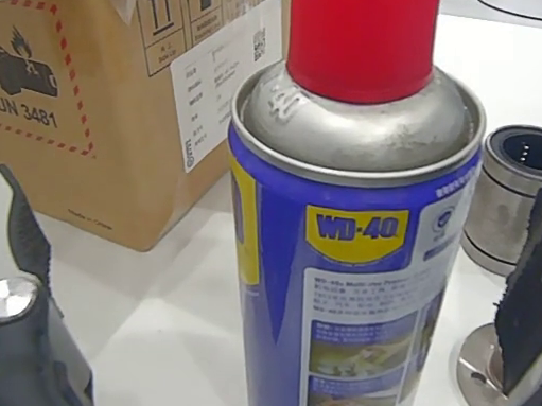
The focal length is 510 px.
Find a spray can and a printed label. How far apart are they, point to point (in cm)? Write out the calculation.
Spray can: at (354, 144), depth ~ 10.7 cm
Printed label: at (208, 74), depth ~ 30.4 cm
Gap across the image ~ 7.4 cm
Depth gap = 30.4 - 10.7 = 19.7 cm
Total distance = sqrt(gap across the image**2 + depth gap**2) = sqrt(7.4**2 + 19.7**2) = 21.0 cm
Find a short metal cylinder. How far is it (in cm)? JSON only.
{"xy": [509, 152], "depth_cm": 27.6}
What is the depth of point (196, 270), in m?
0.289
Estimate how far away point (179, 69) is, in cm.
27.8
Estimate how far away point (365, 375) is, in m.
0.140
